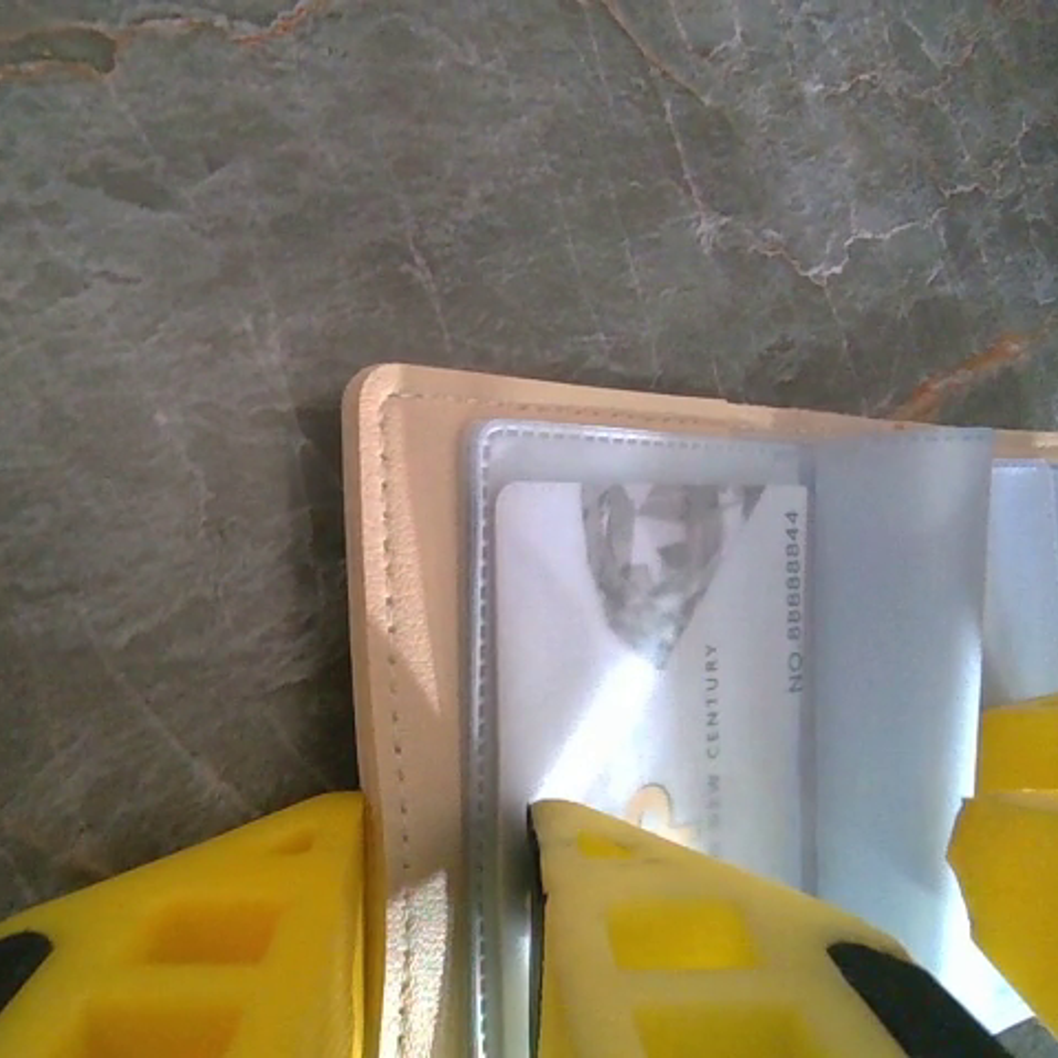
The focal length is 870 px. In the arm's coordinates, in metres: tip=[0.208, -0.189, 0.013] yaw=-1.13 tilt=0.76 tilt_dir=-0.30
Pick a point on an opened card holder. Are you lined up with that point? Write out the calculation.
Opened card holder: at (406, 549)
Where the gripper would land if lowered vertically: (454, 851)
Offset right in the picture ≈ -0.007 m
Offset up in the picture ≈ 0.032 m
Picture right, in the arm's axes = (cos(yaw), sin(yaw)) = (cos(-1.13), sin(-1.13)) = (0.427, -0.904)
Picture up, in the arm's axes = (-sin(yaw), cos(yaw)) = (0.904, 0.427)
Move = offset right × picture right + offset up × picture up = -0.007 × (0.427, -0.904) + 0.032 × (0.904, 0.427) = (0.026, 0.020) m
Goal = tip + move = (0.208, -0.189) + (0.026, 0.020) = (0.234, -0.169) m
Distance to move = √(0.026² + 0.020²) = 0.033 m
Lined up (within 0.02 m)? 0.033 ≥ 0.02, so no
